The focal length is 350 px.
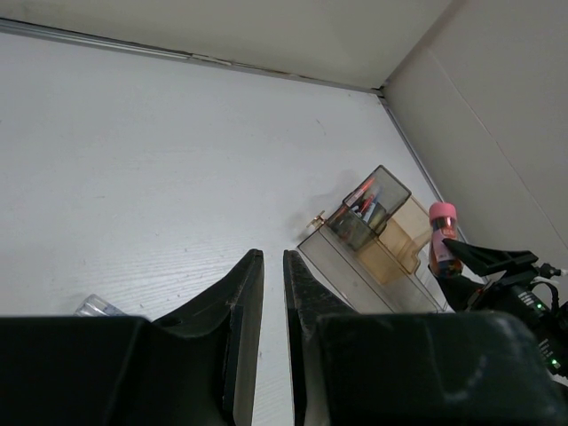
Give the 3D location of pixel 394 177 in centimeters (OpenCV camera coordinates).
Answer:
(19.9, -7.4, 63.8)

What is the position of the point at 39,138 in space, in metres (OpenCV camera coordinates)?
(-0.304, -0.098, 0.422)

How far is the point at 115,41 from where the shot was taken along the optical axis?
1.823ft

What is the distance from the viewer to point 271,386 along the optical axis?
0.418 metres

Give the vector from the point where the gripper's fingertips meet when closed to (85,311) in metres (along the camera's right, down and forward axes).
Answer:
(-0.203, 0.081, 0.209)

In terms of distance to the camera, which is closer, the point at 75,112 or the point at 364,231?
the point at 75,112

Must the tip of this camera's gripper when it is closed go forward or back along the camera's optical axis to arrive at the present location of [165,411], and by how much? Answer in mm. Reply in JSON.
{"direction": "back", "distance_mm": 107}

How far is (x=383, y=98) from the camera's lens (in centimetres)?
93.2

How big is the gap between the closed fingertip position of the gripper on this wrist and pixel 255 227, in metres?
0.370

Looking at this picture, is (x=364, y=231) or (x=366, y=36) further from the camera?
(x=366, y=36)

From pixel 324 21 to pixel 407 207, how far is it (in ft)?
1.329

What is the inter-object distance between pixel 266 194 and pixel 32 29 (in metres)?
0.407

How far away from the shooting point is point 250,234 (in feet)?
1.664

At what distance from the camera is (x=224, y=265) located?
1.519ft

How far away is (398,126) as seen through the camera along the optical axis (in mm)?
873

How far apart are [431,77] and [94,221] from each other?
2.683ft

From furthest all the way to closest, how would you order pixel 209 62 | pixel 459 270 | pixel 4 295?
pixel 209 62 > pixel 459 270 > pixel 4 295

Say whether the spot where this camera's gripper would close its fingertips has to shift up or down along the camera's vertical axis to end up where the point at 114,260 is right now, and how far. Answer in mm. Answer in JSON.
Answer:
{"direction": "down", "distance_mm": 33}

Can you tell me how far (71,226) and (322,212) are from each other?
14.31 inches

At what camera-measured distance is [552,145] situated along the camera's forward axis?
2.197ft

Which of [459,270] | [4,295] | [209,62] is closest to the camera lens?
[4,295]

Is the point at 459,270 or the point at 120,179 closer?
the point at 120,179

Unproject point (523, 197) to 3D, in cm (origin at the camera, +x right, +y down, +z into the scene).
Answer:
(49.5, -4.3, 71.9)

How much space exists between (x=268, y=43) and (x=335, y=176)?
0.299 m

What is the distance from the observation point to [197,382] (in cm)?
5.4

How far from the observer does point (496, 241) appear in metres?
0.770

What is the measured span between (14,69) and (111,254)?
285 mm
